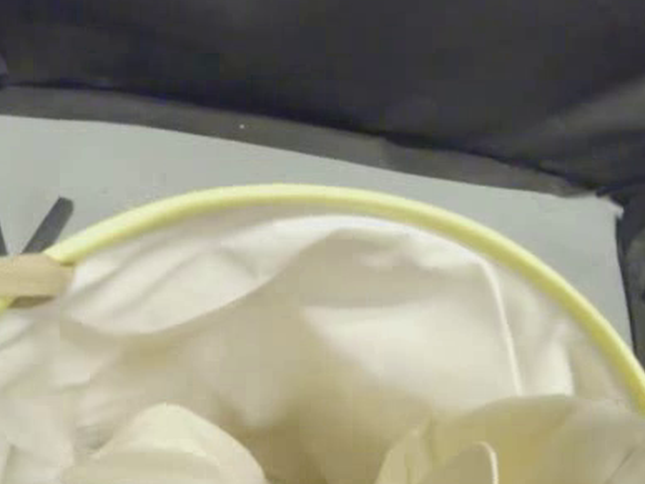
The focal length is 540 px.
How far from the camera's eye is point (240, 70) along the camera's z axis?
2.924ft

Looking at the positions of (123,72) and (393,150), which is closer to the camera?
(123,72)

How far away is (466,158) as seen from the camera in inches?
44.87

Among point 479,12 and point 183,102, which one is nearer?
point 479,12

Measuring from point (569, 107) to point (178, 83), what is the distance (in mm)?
780

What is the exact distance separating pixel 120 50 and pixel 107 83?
0.296 ft

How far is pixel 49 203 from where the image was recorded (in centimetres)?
73.0

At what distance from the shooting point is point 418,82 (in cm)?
94.5

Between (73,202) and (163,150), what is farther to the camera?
(163,150)

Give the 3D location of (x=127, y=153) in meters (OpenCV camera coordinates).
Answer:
(-0.319, -0.176, 0.843)

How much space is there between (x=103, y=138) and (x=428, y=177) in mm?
613

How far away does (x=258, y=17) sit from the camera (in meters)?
0.80

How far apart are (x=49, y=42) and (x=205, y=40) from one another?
0.27m

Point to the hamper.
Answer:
(266, 198)

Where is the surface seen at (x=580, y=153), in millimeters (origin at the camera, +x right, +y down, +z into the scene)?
(618, -247, 1128)

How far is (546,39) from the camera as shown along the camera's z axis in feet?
2.81

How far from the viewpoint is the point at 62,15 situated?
2.421 feet

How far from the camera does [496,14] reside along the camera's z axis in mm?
815
